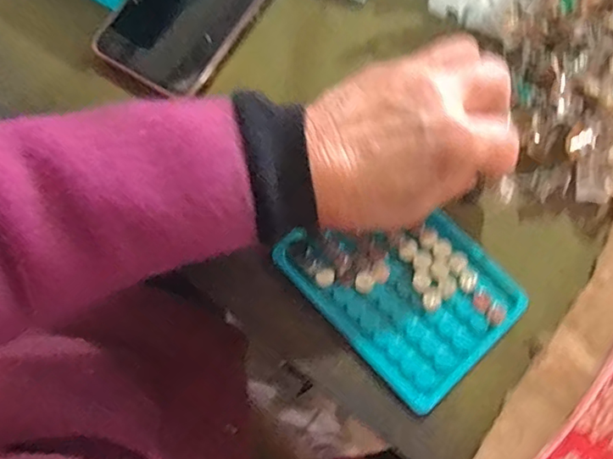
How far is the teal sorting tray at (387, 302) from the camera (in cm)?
33.9
